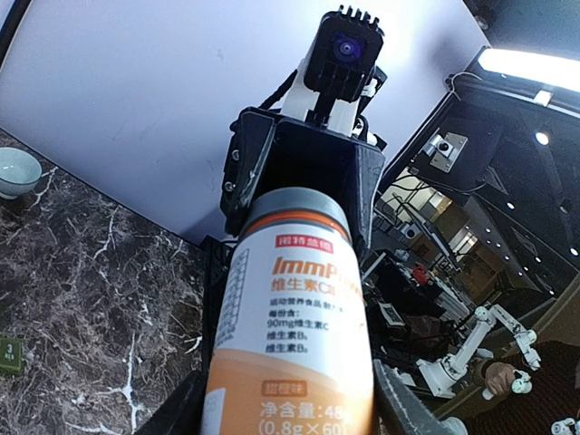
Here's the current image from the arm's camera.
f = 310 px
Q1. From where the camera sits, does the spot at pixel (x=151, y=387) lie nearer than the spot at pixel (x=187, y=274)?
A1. Yes.

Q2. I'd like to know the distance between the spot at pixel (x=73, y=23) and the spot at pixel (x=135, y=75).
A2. 212mm.

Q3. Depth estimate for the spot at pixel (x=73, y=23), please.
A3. 490mm.

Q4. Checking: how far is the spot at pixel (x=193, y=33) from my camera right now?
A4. 562mm.

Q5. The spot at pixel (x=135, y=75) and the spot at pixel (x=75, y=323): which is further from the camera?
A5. The spot at pixel (x=135, y=75).

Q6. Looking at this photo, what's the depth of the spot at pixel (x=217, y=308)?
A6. 585mm.

